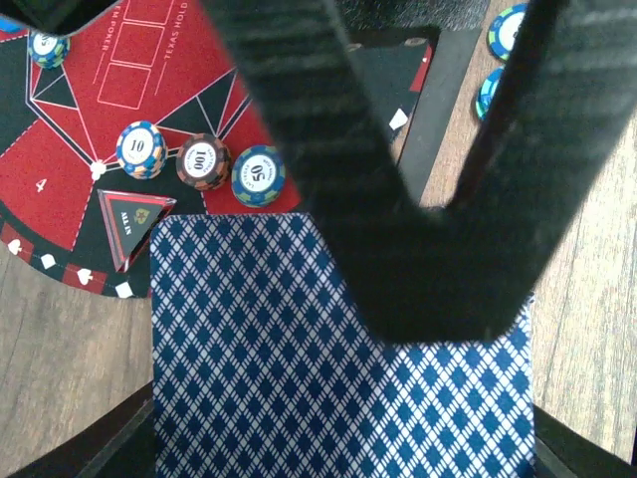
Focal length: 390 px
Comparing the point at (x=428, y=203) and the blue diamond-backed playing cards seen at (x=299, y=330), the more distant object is the point at (x=428, y=203).
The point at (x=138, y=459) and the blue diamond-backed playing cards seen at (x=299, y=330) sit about 3.3 cm from each other.
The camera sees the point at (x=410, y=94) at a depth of 25.6 cm.
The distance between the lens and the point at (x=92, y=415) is 29.8 cm.
